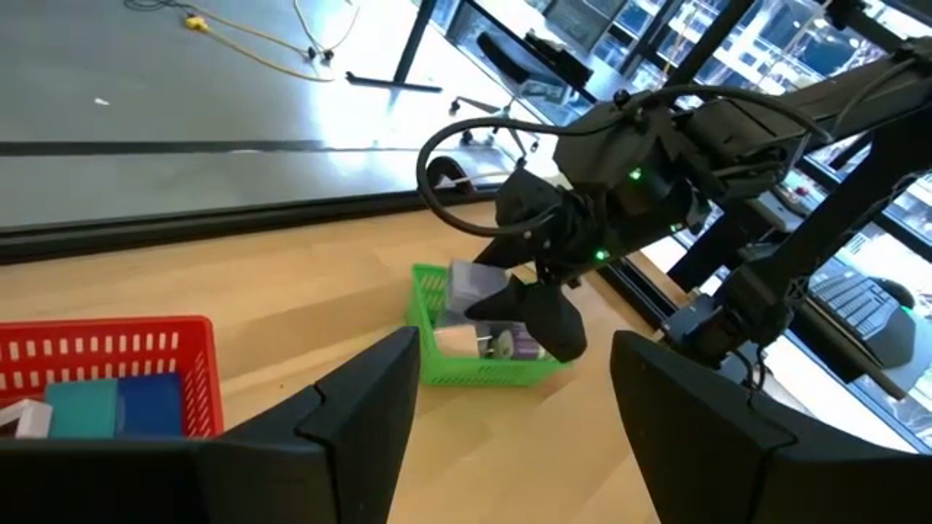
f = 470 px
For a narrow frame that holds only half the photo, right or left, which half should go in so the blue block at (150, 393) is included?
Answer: left
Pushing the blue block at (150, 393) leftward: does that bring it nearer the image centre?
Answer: no
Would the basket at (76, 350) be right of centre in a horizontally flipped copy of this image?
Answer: yes
